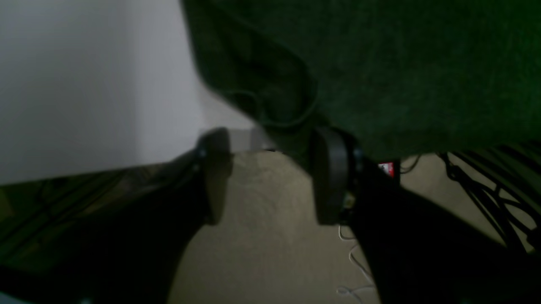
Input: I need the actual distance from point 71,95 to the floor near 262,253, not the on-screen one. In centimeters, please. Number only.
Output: 115.1
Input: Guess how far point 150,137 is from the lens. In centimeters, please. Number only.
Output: 13.6
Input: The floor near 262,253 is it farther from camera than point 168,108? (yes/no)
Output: Yes.
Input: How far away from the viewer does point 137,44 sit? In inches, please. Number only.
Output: 4.5
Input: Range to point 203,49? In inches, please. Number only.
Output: 4.2
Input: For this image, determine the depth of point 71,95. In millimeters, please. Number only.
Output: 130
